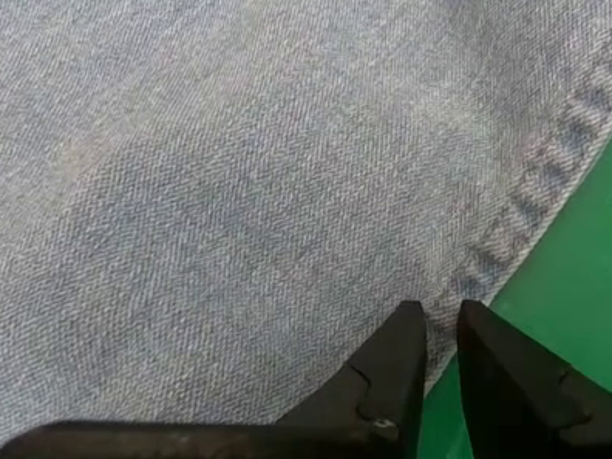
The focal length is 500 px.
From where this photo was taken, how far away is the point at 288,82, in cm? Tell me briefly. The depth at the point at 288,82 is 12.9 centimetres.
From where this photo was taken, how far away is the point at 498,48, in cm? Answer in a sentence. From where the picture was taken, the point at 498,48 is about 12.0 centimetres away.
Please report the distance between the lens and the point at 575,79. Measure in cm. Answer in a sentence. Judging by eye, the point at 575,79 is 11.2 centimetres from the camera.
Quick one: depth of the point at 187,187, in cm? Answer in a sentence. In this image, the depth of the point at 187,187 is roughly 12.7 centimetres.
